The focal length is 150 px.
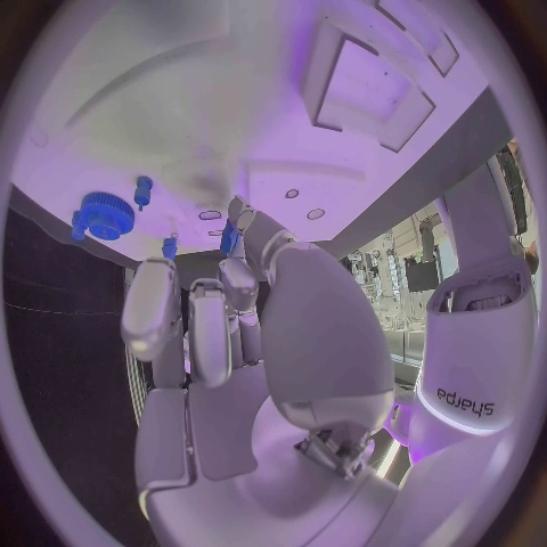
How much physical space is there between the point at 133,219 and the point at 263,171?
0.140 meters

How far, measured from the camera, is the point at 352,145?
0.093 meters

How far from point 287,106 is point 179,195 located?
0.100 m

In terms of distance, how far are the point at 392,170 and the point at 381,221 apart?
0.139 m

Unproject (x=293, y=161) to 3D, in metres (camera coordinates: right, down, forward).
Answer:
(0.020, -0.072, 0.110)

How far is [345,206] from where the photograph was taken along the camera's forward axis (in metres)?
0.167

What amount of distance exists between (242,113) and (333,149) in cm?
7.2

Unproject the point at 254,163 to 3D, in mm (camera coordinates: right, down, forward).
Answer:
(-11, -68, 106)

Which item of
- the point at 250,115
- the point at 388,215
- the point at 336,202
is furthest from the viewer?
the point at 388,215

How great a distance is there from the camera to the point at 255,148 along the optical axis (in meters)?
0.096

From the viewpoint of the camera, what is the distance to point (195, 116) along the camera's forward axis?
65 millimetres

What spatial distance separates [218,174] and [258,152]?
0.110ft

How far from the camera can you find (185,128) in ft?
0.227

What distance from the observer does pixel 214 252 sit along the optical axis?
10.67 inches

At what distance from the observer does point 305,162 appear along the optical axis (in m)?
0.111

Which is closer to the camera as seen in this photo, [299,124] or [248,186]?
[299,124]

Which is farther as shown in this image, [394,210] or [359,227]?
[359,227]

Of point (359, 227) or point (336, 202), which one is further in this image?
point (359, 227)

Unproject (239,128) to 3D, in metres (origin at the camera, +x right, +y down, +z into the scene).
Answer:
(-0.018, -0.073, 0.079)

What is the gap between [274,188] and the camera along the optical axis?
126 millimetres

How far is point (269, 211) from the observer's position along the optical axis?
159 millimetres

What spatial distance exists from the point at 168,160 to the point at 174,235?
11.8 cm

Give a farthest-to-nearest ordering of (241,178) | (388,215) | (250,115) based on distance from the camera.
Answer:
(388,215) → (241,178) → (250,115)
